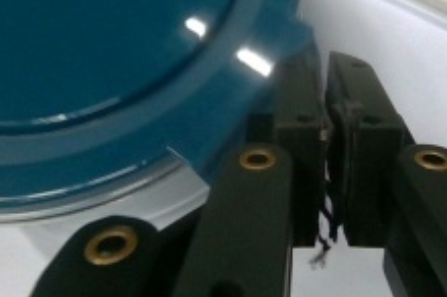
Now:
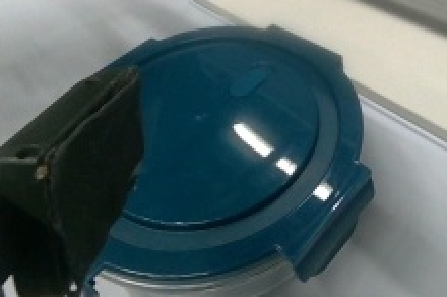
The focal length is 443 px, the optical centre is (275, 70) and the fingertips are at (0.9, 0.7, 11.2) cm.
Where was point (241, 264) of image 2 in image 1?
[115, 176]
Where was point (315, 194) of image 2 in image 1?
[231, 67]
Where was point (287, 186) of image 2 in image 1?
[190, 59]
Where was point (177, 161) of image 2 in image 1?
[30, 38]
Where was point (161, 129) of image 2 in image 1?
out of view
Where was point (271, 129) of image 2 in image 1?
out of view
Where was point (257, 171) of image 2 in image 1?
[145, 44]
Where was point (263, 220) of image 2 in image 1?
[151, 110]
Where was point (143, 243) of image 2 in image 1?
out of view
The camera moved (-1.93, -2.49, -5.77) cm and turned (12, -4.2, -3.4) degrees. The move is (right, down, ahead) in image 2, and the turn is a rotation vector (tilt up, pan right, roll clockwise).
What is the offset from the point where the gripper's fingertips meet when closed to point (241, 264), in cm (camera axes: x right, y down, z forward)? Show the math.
Match in image 1: (115, 176)
Lens distortion: small
Without the rotation = (115, 176) rotated by (-12, 4.2, 3.4) degrees = (132, 267)
Parallax in x = 132 − 241 = -109 px
Pixels from centre = 132 − 275 = -143 px
Depth = (focal length × move right − pixels from centre × move ahead) / parallax = (443 × (-1.93) − (-143) × (-5.77)) / (-109) = (-854.99 − 825.11) / (-109) = -1680.1 / (-109) = 15.4 cm
Right of the camera = (x − centre x) × depth / focal length = (241 − 275) × 15.4 / 443 = -1.2 cm
Down from the camera = (y − centre y) × depth / focal length = (264 − 70) × 15.4 / 443 = 6.7 cm
Offset = (right, down, depth) − fingertips = (-1.2, 6.7, 15.4) − (0.9, 0.7, 11.2) = (-2.1, 6.0, 4.2) cm
Between the fingers? no
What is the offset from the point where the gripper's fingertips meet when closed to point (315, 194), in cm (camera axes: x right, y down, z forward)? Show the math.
Match in image 1: (231, 67)
Lens distortion: small
Without the rotation = (231, 67) rotated by (-12, 4.2, 3.4) degrees = (261, 159)
Parallax in x = 261 − 315 = -54 px
Pixels from centre = 261 − 275 = -14 px
Depth = (focal length × move right − pixels from centre × move ahead) / parallax = (443 × (-1.93) − (-14) × (-5.77)) / (-54) = (-854.99 − 80.78) / (-54) = -935.77 / (-54) = 17.3 cm
Right of the camera = (x − centre x) × depth / focal length = (315 − 275) × 17.3 / 443 = 1.6 cm
Down from the camera = (y − centre y) × depth / focal length = (194 − 70) × 17.3 / 443 = 4.8 cm
Offset = (right, down, depth) − fingertips = (1.6, 4.8, 17.3) − (0.9, 0.7, 11.2) = (0.7, 4.1, 6.1) cm
Between the fingers? no
